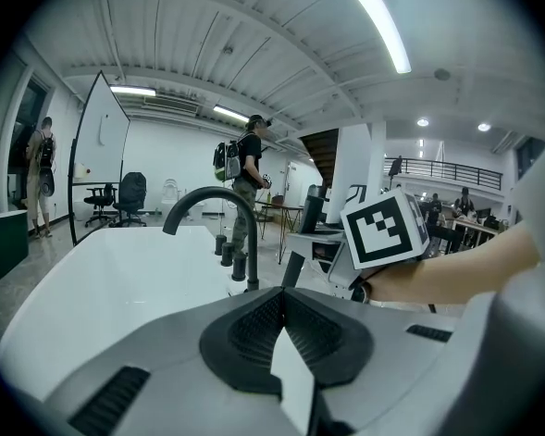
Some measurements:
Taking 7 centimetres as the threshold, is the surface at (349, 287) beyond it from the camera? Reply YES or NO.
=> YES
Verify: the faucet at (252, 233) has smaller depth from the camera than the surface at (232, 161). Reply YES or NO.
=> YES
